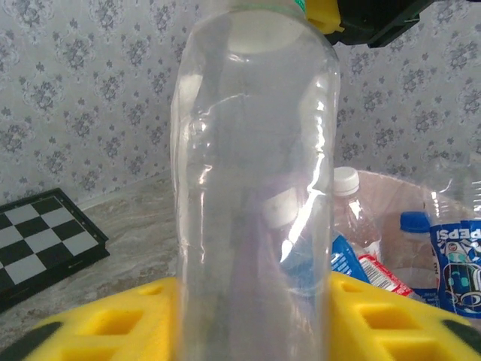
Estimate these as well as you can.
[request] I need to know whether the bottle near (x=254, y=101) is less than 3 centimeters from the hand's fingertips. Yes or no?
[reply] no
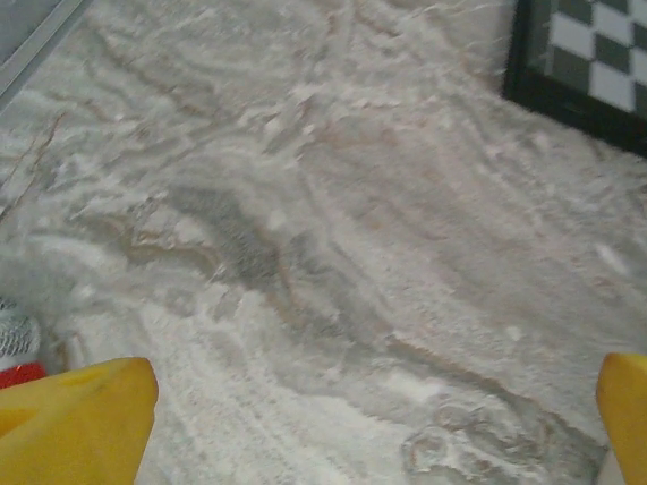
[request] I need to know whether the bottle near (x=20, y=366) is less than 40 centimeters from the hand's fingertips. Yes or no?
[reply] yes
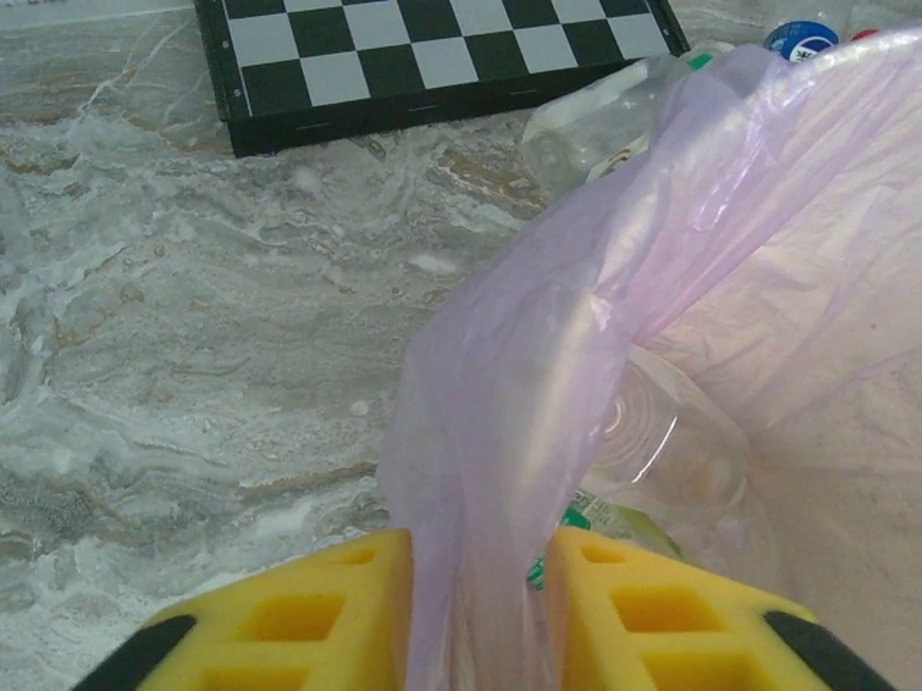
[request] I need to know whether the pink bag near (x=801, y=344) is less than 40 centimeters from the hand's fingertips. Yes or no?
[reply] yes
